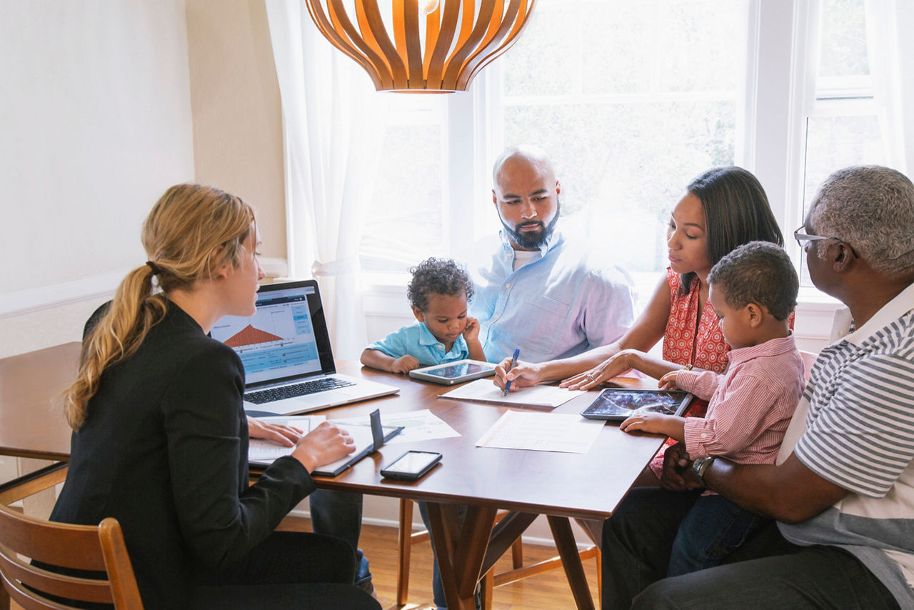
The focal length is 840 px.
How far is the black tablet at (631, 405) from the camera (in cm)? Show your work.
Edge pixels: (590, 404), (689, 407)
Actual size: about 23.9 cm
Apparent size = sqrt((689 - 590)^2 + (407 - 404)^2) = 99 px
Distance = focal length * actual size / apparent size = 840 * 23.9 / 99 = 202.8 cm
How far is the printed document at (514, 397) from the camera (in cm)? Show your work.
Edge pixels: (439, 396), (583, 392)
Actual size: about 37.5 cm
Apparent size = sqrt((583 - 439)^2 + (396 - 392)^2) = 144 px
Distance = focal length * actual size / apparent size = 840 * 37.5 / 144 = 218.8 cm
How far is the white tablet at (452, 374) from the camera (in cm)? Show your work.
Edge pixels: (411, 378), (493, 364)
Actual size: about 23.5 cm
Apparent size = sqrt((493 - 411)^2 + (378 - 364)^2) = 83 px
Distance = focal length * actual size / apparent size = 840 * 23.5 / 83 = 237.8 cm
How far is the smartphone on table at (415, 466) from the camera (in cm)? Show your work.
Edge pixels: (380, 474), (442, 456)
Actual size: about 12.7 cm
Apparent size = sqrt((442 - 380)^2 + (474 - 456)^2) = 65 px
Distance = focal length * actual size / apparent size = 840 * 12.7 / 65 = 164.1 cm
